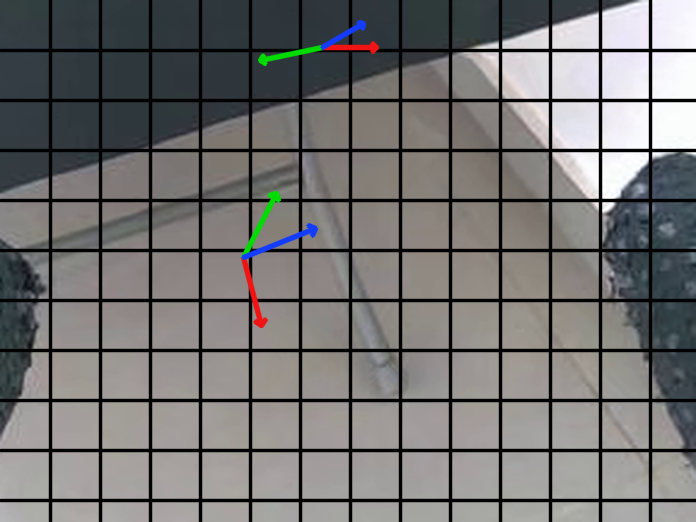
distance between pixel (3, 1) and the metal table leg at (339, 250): 713mm
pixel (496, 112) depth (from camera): 1110mm
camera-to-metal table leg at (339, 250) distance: 990mm
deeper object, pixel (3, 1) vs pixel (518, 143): pixel (518, 143)
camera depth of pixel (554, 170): 1037mm
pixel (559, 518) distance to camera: 912mm
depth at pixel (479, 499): 918mm
